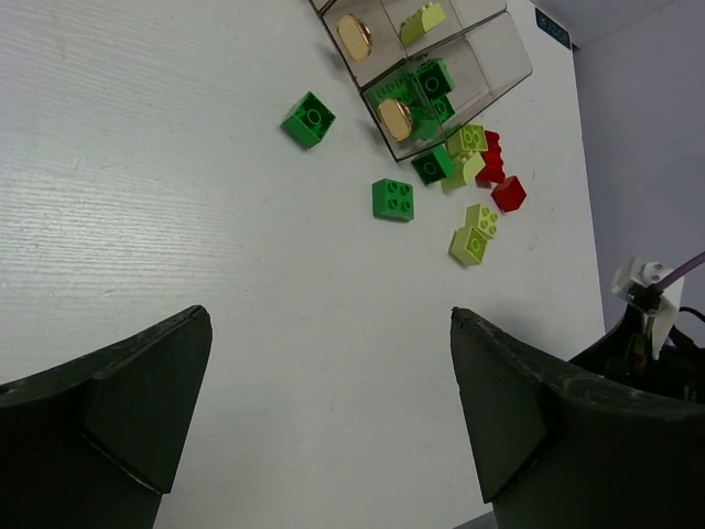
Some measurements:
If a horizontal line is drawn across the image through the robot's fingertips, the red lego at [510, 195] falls above it.
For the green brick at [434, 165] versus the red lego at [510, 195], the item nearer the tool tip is the green brick.
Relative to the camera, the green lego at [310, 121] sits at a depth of 358 mm.
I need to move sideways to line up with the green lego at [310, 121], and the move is 25 mm left.
